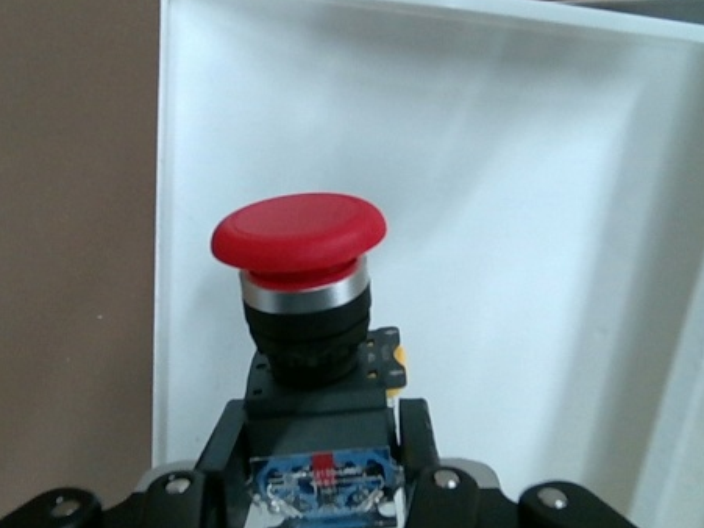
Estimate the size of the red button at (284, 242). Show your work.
Actual size ≈ 3.7 cm
Edge pixels: (211, 242), (378, 242)
Size in pixels = 378 - 211 = 167 px
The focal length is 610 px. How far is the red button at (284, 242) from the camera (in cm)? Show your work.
Distance from the camera = focal length · actual size / size in pixels = 610 · 3.7 / 167 = 13.5 cm
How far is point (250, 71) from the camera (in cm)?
19.6
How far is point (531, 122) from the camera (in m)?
0.226
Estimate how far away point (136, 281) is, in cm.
36.8
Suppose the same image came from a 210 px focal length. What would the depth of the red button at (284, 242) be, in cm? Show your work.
Distance from the camera = focal length · actual size / size in pixels = 210 · 3.7 / 167 = 4.7 cm
